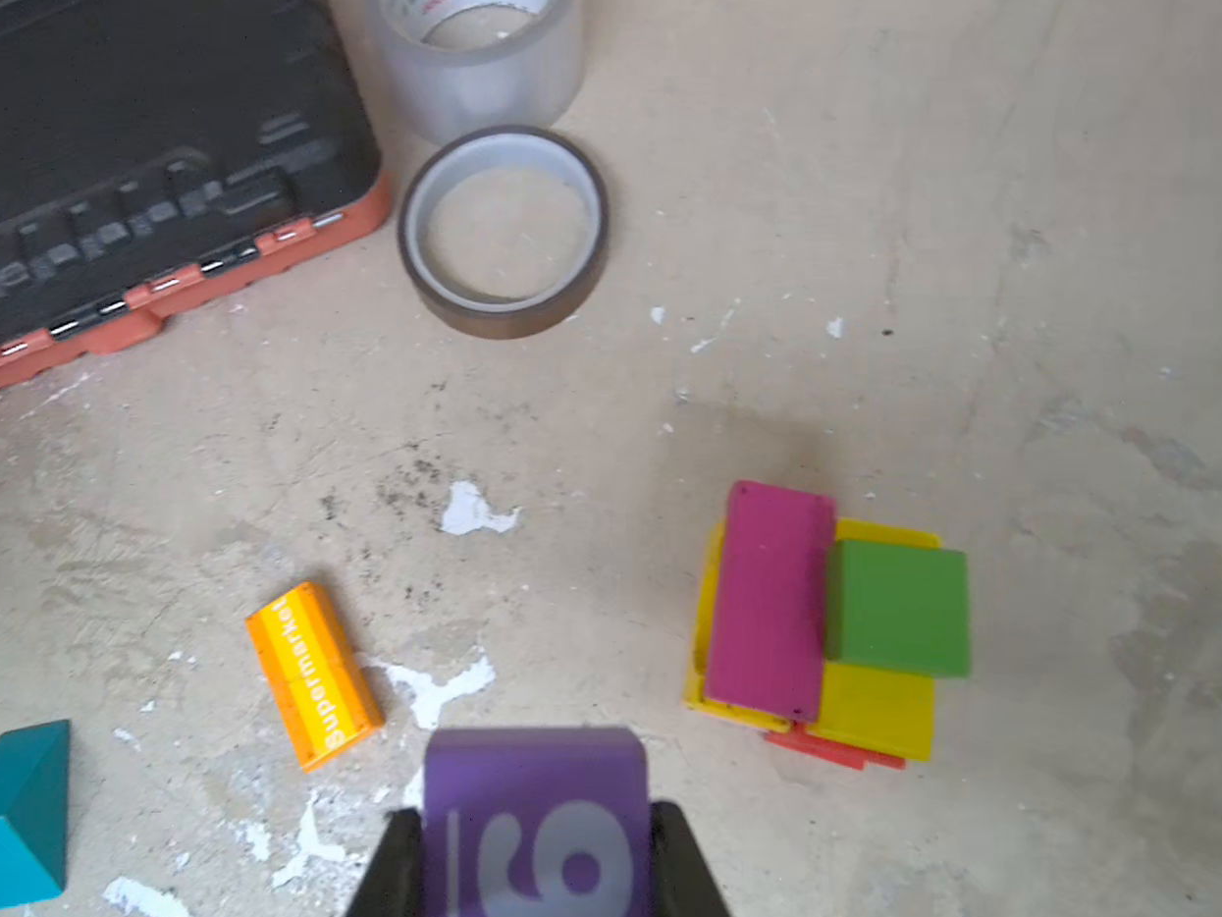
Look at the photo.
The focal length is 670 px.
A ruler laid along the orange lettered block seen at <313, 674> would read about 5.8 cm.
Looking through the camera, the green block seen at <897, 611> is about 17.3 cm away.
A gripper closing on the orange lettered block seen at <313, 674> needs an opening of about 3.2 cm.
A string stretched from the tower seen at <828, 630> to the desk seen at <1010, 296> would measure 17.7 cm.
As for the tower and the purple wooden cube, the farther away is the tower.
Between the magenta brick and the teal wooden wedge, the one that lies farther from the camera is the teal wooden wedge.
